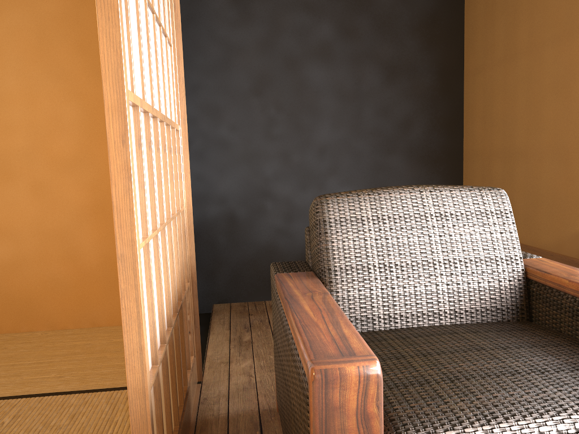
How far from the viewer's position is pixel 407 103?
10.1ft

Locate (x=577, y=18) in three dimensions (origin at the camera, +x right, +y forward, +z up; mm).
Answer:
(1195, 2079, 866)

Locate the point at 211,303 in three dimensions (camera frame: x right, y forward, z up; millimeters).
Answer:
(-482, 3111, -476)

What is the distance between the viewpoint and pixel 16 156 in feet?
8.50

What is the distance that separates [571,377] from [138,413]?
86 cm

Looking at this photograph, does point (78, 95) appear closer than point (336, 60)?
Yes

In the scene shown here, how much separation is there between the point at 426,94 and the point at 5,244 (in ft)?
8.37

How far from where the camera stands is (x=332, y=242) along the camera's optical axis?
57.0 inches

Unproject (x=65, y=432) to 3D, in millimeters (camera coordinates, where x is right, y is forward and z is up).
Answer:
(-744, 1663, -681)

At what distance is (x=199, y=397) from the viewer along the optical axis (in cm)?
187

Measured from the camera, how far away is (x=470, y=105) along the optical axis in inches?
120

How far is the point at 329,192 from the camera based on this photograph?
10.2 ft

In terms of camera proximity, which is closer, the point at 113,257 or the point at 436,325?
the point at 436,325

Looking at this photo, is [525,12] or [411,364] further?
[525,12]

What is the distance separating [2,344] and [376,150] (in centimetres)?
233

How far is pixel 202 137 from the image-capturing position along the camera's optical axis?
298 cm

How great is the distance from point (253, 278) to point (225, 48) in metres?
1.39

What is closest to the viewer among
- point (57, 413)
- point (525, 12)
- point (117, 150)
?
point (117, 150)

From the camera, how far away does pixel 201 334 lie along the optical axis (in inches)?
107

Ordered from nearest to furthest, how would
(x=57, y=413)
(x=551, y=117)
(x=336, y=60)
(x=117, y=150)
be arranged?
(x=117, y=150) < (x=57, y=413) < (x=551, y=117) < (x=336, y=60)

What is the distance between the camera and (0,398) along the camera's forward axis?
1.93 metres

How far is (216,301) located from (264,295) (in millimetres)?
304

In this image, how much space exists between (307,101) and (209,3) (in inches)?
31.1
